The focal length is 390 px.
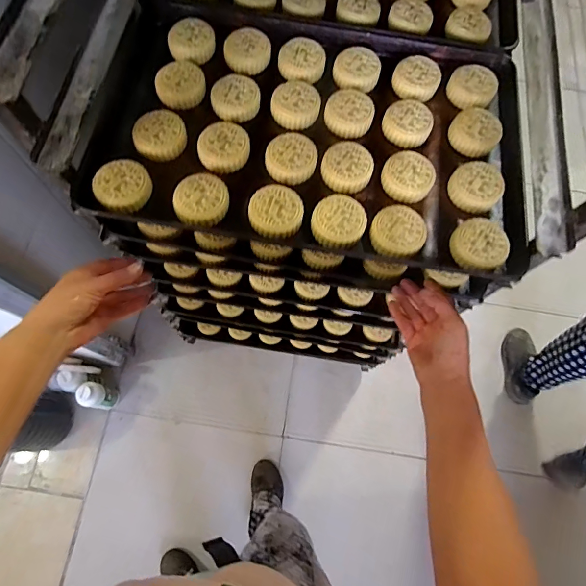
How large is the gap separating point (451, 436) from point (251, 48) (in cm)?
61.4

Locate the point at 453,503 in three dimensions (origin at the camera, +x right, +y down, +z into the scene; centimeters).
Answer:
(15.4, 20.3, 36.6)

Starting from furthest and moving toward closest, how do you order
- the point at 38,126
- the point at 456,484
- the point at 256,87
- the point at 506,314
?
1. the point at 506,314
2. the point at 256,87
3. the point at 38,126
4. the point at 456,484

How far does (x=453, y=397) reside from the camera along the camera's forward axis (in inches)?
16.47

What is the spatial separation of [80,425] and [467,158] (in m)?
1.329

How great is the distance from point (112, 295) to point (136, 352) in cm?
92.1

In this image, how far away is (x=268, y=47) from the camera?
0.620m

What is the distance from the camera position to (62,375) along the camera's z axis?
3.667ft

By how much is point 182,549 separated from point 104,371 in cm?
62.4

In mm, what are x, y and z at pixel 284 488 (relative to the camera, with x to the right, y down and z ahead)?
(-28, 667, 1291)

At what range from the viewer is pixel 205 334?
112.8 cm

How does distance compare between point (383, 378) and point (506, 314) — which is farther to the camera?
point (506, 314)

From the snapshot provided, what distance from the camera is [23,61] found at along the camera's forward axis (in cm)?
36.2

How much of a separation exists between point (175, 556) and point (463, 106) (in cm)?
135.7

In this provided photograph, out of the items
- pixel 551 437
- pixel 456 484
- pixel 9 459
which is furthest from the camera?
pixel 551 437

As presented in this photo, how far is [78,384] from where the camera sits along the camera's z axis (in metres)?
1.151

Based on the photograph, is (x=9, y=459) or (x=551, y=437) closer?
(x=9, y=459)

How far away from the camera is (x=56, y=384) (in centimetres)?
113.8

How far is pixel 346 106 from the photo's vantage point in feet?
1.893

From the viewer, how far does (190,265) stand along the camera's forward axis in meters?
0.764

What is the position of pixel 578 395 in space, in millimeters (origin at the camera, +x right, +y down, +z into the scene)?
(953, 345, 1293)

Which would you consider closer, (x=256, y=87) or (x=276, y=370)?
(x=256, y=87)

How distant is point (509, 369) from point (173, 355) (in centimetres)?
119.0
